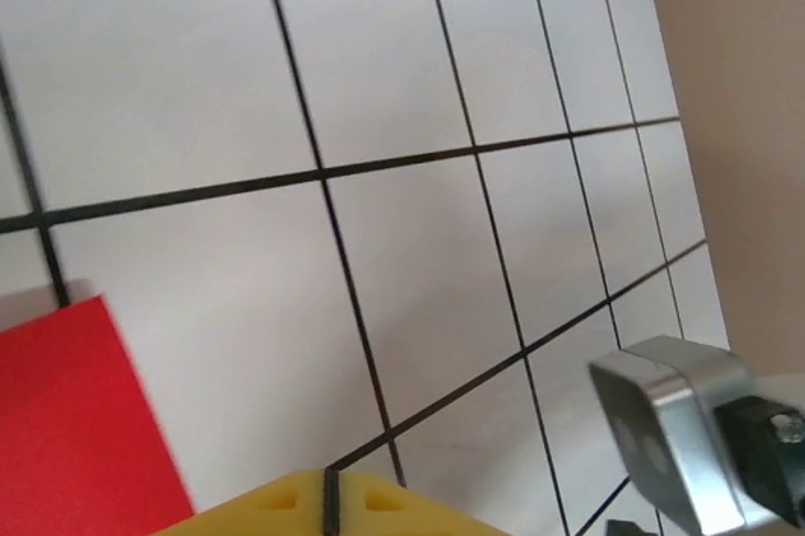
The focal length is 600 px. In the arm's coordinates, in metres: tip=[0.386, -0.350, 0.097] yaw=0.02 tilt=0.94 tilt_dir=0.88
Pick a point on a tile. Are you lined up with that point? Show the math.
Tile: pixel (149, 65)
Where the gripper would land if it went straight down: (113, 459)
Offset right in the picture ~ 0.002 m
Offset up in the picture ~ 0.114 m
Picture right, in the arm's axes = (cos(yaw), sin(yaw)) = (cos(0.02), sin(0.02)) = (1.000, 0.020)
Picture up, in the arm's axes = (-sin(yaw), cos(yaw)) = (-0.020, 1.000)
Move = offset right * picture right + offset up * picture up = 0.002 * (1.000, 0.020) + 0.114 * (-0.020, 1.000) = (0.000, 0.114) m
New position = tip + move = (0.386, -0.350) + (0.000, 0.114) = (0.386, -0.236) m
Length of the move = sqrt(0.000**2 + 0.114**2) = 0.114 m
Lined up (within 0.02 m)? 0.114 >= 0.02, so no
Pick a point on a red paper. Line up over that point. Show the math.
Red paper: pixel (8, 459)
Where the gripper would land if it went straight down: (113, 459)
Offset right in the picture ~ -0.025 m
Offset up in the picture ~ 0.001 m
Picture right, in the arm's axes = (cos(yaw), sin(yaw)) = (cos(0.02), sin(0.02)) = (1.000, 0.020)
Picture up, in the arm's axes = (-sin(yaw), cos(yaw)) = (-0.020, 1.000)
Move = offset right * picture right + offset up * picture up = -0.025 * (1.000, 0.020) + 0.001 * (-0.020, 1.000) = (-0.025, 0.001) m
New position = tip + move = (0.386, -0.350) + (-0.025, 0.001) = (0.361, -0.349) m
Length of the move = sqrt((-0.025)**2 + 0.001**2) = 0.025 m
Lined up already (within 0.02 m)? 0.025 >= 0.02, so no
